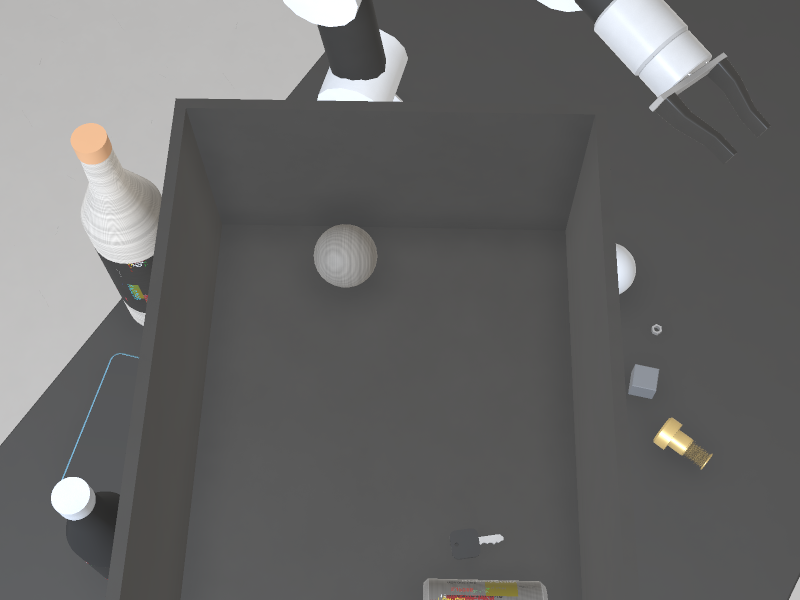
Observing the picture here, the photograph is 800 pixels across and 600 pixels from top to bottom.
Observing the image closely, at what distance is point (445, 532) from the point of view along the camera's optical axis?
106.1cm

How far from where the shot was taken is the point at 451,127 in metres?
1.035

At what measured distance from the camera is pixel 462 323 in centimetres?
115.8

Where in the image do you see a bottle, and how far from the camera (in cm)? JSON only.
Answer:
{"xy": [118, 216], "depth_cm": 97.4}

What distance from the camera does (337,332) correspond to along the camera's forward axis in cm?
115.5

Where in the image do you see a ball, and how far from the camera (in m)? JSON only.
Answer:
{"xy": [345, 255], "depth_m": 1.124}

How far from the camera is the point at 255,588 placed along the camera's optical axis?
1040 millimetres

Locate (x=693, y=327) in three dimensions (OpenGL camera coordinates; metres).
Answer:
(0.309, -0.029, -1.157)

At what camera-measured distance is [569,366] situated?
113.5 cm

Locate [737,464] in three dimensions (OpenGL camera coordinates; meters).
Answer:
(0.336, -0.164, -1.091)

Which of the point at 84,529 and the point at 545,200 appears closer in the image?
the point at 84,529

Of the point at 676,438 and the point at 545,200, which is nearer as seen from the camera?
the point at 676,438

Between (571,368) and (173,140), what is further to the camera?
(571,368)

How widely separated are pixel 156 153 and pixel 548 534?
1238mm

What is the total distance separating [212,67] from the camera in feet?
6.924

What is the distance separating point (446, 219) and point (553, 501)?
32.3cm

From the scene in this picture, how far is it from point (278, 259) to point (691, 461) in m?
0.480

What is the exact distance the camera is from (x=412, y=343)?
3.768 ft

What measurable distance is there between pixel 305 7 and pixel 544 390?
0.447 m
